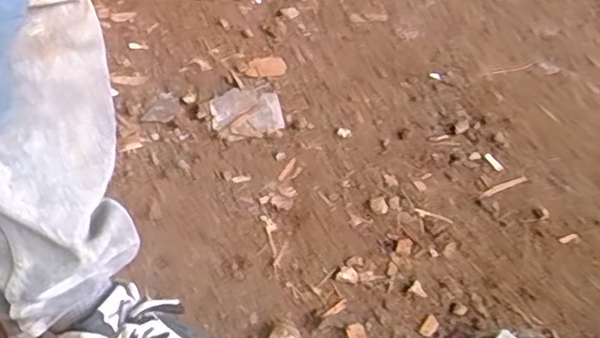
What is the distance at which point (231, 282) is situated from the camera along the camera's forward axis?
0.69 meters

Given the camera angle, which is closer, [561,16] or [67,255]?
[67,255]

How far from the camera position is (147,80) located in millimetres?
963

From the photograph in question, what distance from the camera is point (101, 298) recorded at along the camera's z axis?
1.769ft

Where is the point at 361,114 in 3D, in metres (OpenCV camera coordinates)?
(0.091, -0.080, 0.930)

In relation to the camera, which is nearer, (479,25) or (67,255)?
(67,255)

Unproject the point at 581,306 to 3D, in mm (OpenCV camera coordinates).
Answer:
(305, 149, 684)

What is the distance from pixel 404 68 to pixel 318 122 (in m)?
0.20

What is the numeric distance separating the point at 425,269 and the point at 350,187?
0.15 meters

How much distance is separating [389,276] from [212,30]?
0.58m

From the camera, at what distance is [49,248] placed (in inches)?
18.16

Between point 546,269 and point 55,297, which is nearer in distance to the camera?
point 55,297

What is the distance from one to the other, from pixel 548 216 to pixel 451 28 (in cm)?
44.8

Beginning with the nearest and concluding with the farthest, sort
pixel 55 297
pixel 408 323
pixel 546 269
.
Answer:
pixel 55 297 → pixel 408 323 → pixel 546 269

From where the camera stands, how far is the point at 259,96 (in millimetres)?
944

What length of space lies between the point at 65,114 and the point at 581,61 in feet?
2.81

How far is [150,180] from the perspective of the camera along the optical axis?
79.8 cm

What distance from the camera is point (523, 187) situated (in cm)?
81.3

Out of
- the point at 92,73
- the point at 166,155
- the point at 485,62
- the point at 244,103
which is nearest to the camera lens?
the point at 92,73

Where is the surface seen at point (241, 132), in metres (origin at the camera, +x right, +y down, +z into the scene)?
(-0.081, -0.051, 0.870)

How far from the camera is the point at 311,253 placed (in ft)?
2.37

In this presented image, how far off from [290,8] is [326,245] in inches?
22.50

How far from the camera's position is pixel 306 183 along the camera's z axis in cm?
81.0
